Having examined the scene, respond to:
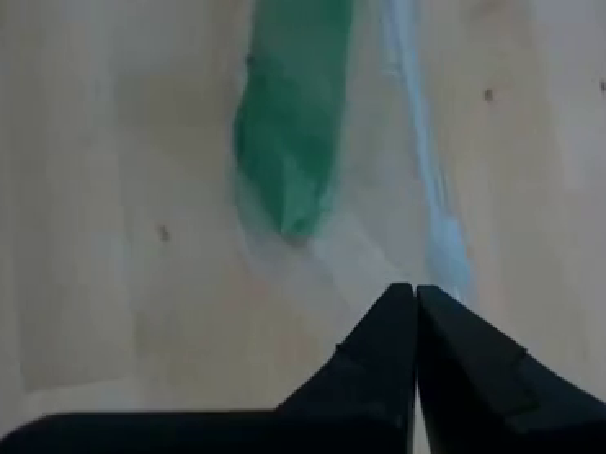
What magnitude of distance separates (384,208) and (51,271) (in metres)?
0.146

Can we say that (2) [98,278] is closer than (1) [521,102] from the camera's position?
Yes

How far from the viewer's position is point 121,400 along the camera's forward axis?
227mm

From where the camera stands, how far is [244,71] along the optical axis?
251mm

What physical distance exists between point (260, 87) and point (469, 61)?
4.30 inches

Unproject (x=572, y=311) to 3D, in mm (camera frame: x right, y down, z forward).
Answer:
(136, 43, 254)

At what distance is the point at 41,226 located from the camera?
23.2cm

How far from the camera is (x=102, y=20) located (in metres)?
0.246

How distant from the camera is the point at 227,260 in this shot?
0.239m

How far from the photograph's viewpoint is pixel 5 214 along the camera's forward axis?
0.758 feet

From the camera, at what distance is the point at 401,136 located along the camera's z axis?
0.839 feet

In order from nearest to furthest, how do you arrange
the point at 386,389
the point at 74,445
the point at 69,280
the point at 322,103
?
the point at 74,445 → the point at 386,389 → the point at 69,280 → the point at 322,103

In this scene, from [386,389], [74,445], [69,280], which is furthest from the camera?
[69,280]

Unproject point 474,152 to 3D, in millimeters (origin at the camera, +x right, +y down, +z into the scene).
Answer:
(87, -38, 259)

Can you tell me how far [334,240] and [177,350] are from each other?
82 millimetres

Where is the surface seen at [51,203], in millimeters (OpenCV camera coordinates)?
(-104, -10, 234)

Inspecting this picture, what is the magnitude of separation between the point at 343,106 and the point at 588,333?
0.550 ft

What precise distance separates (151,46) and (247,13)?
47 millimetres

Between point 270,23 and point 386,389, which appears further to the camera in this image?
point 270,23

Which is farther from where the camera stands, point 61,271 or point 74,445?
point 61,271

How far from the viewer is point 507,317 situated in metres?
0.250

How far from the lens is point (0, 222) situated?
231 mm

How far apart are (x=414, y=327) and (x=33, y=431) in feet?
0.187
